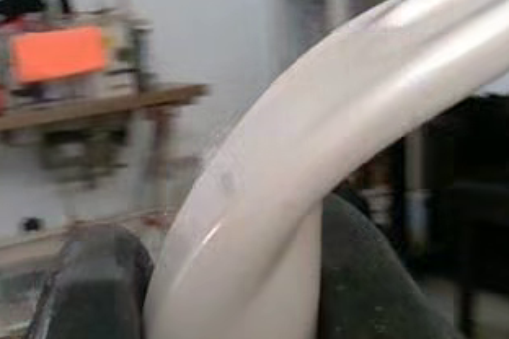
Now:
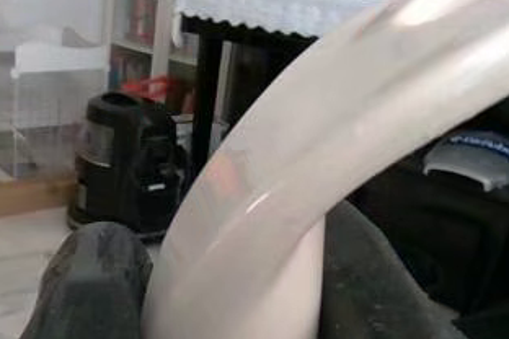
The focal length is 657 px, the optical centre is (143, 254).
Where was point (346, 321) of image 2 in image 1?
on the gripper
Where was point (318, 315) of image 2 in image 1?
on the gripper
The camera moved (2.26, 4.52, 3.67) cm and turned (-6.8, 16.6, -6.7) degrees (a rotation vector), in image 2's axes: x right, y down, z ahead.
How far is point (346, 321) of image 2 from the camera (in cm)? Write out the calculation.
In image 1: it moves with the camera, so can't triangulate
Depth by eye ≈ 6.4 cm
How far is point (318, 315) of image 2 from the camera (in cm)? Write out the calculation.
In image 1: it moves with the camera, so can't triangulate
Depth by eye ≈ 6.7 cm
